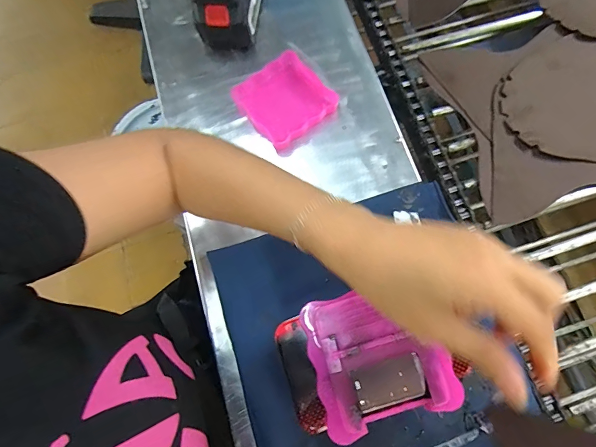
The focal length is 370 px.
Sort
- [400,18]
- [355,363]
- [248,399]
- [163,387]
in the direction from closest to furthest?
[163,387], [355,363], [248,399], [400,18]

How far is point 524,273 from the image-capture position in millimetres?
183

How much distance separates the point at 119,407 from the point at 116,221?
11.8 cm

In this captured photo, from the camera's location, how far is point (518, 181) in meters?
0.464

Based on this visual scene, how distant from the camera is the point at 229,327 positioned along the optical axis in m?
0.439

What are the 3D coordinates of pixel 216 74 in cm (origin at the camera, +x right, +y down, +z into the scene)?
(-11.2, -20.8, 53.6)

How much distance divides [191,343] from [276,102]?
0.320 m

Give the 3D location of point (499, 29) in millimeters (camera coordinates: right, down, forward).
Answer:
(305, -294, 540)

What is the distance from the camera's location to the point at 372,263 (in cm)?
20.5

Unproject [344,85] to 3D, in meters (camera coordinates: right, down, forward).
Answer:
(0.066, -0.192, 0.518)

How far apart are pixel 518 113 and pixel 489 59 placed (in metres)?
0.098

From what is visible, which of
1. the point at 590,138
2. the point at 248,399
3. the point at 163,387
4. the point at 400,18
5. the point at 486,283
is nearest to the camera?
the point at 486,283

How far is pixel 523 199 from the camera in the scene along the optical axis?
45.6 cm

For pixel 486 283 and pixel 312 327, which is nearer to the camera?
pixel 486 283

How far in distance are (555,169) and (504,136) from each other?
79 mm

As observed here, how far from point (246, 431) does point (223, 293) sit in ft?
0.482

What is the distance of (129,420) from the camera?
0.742ft

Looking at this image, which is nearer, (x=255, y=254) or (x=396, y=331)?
(x=396, y=331)

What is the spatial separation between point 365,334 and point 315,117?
30.1cm

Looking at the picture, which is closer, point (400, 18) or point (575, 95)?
point (575, 95)

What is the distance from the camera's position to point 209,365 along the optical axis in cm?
43.7

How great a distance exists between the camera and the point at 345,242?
221 mm

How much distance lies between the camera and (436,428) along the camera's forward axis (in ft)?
1.248
